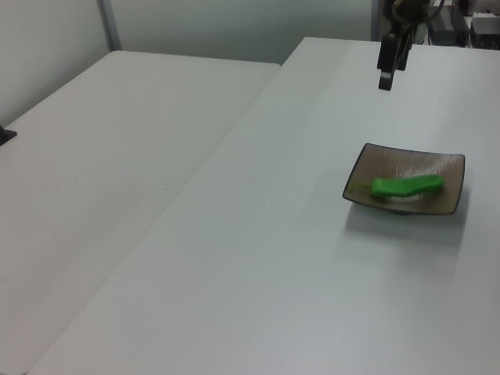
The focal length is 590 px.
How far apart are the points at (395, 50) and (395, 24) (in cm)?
4.6
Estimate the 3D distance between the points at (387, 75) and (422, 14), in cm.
11.3
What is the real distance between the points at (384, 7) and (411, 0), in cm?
5.1
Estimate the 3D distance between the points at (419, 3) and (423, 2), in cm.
0.7
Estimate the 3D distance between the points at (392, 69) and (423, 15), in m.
0.100
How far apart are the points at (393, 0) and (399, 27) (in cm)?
4.5
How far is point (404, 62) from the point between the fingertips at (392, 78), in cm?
4.7
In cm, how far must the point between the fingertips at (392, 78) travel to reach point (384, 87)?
5.6
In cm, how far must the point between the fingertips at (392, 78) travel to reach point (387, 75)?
5.9
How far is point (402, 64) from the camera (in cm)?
109.4
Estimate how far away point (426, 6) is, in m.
0.966
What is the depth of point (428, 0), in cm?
96.3
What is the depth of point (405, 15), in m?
0.961
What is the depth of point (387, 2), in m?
0.972
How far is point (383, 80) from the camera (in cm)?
101.8
